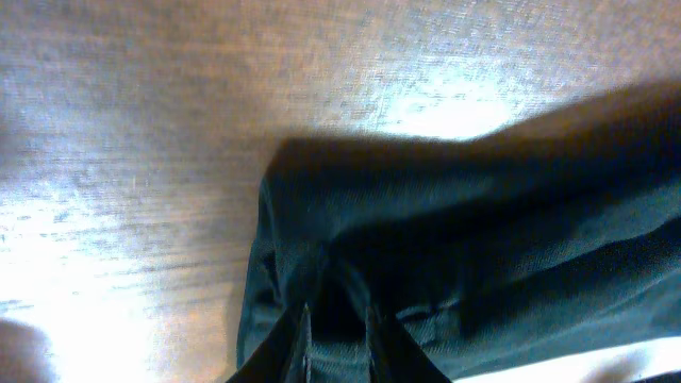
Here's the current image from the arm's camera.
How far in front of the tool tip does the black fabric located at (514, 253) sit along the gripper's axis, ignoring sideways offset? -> 4 centimetres
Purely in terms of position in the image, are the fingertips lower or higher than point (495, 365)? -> Higher
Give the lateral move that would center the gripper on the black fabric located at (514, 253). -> Right: 7 centimetres
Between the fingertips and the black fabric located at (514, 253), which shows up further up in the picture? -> The black fabric located at (514, 253)
